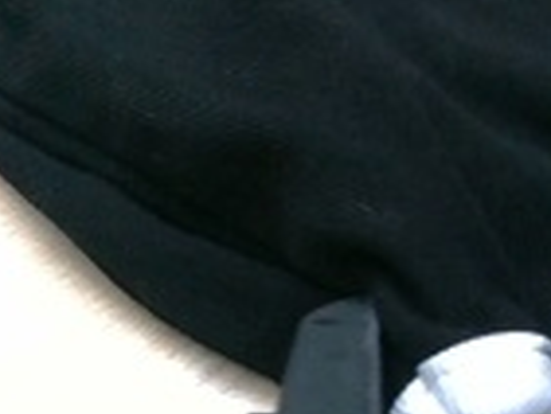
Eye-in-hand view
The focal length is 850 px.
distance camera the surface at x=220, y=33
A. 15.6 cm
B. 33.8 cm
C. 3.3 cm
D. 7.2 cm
A. 15.6 cm

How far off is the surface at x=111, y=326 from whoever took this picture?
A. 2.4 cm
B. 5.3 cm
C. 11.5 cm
C. 11.5 cm

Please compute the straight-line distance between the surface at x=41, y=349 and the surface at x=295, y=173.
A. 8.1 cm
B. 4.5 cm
B. 4.5 cm

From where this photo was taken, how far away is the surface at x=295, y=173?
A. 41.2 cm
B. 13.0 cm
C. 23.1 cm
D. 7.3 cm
B. 13.0 cm

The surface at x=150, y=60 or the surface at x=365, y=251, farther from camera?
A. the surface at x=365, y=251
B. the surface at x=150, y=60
B. the surface at x=150, y=60

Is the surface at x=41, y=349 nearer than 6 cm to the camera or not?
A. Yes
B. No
B. No

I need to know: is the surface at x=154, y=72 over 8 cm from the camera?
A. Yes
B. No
A. Yes

